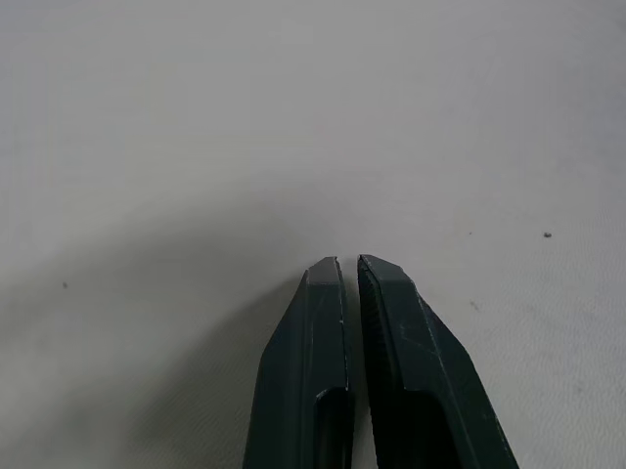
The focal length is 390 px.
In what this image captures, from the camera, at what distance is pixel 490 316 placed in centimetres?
10.0

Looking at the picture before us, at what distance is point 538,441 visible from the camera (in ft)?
0.27

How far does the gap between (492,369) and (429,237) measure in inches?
1.57

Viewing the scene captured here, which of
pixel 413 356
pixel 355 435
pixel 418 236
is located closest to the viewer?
pixel 413 356

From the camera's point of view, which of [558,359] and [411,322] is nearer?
[411,322]

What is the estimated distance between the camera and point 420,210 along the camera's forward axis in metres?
0.12

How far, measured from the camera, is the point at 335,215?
117 mm

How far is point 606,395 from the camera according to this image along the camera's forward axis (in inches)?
3.40

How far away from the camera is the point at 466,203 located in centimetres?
12.1

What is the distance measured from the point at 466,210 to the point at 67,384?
0.12m

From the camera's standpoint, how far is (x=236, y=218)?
112 mm

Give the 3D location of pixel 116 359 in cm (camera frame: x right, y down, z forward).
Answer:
(-4.6, 2.9, 8.9)

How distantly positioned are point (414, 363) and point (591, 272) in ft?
0.25

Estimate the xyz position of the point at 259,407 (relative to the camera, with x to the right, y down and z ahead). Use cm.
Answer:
(-0.8, 2.6, 5.8)

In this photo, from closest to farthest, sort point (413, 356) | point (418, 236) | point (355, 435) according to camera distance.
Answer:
point (413, 356), point (355, 435), point (418, 236)

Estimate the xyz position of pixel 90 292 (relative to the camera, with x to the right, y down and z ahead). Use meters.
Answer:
(-0.058, 0.015, 0.100)

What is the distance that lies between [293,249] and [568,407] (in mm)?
75

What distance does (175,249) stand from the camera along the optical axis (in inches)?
4.19

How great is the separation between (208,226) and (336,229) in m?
0.04

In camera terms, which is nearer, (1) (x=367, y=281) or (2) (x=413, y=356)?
(2) (x=413, y=356)

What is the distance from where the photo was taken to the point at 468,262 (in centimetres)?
10.9

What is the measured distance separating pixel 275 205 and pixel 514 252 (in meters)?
0.07

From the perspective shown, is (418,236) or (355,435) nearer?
(355,435)
